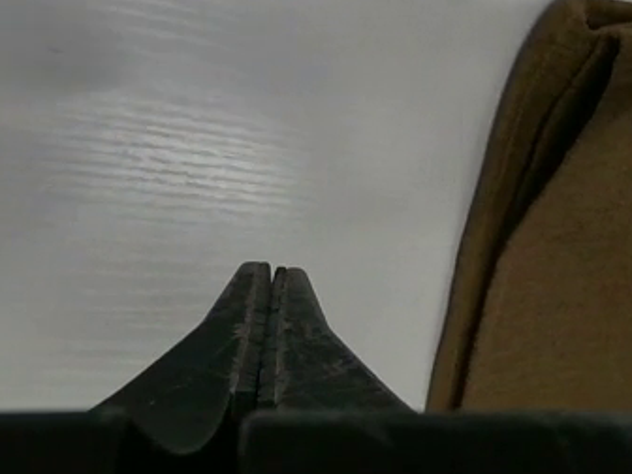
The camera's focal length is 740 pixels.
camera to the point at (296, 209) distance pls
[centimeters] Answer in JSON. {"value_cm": 22.7}
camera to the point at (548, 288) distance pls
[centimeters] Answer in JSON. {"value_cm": 29.5}
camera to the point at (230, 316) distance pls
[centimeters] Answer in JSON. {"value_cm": 11.1}
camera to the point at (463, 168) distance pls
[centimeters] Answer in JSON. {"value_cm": 25.3}
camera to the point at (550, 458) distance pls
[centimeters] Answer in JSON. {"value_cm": 3.4}
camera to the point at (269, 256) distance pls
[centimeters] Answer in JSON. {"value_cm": 23.1}
